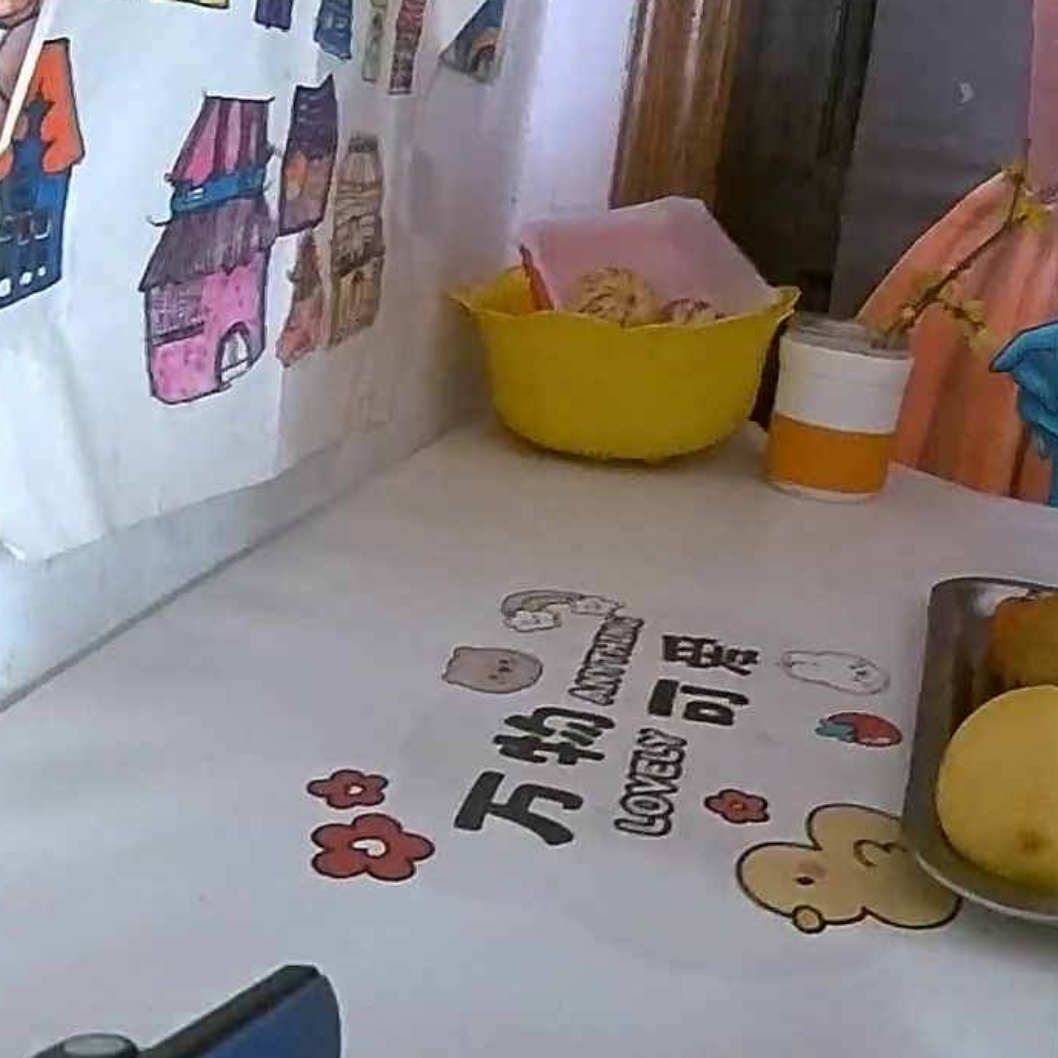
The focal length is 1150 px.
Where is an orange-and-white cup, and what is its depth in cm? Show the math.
Pixel: (843, 380)
Edges: (776, 403), (898, 418)
Size in the image = √((898 − 776)² + (418 − 403)²) = 123 px
True size ≈ 7.5 cm
Depth = focal length × true size ÷ size in the image = 1150 × 7.5 ÷ 123 = 70.1 cm
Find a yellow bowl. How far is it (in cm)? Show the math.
Pixel: (578, 386)
Edges: (487, 359), (760, 380)
Size in the image = √((760 − 487)² + (380 − 359)²) = 274 px
True size ≈ 16.4 cm
Depth = focal length × true size ÷ size in the image = 1150 × 16.4 ÷ 274 = 68.8 cm
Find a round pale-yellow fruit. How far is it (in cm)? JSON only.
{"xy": [1040, 797], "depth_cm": 27.6}
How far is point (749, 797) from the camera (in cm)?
32.9
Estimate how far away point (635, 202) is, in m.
0.756
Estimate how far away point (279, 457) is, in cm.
43.9
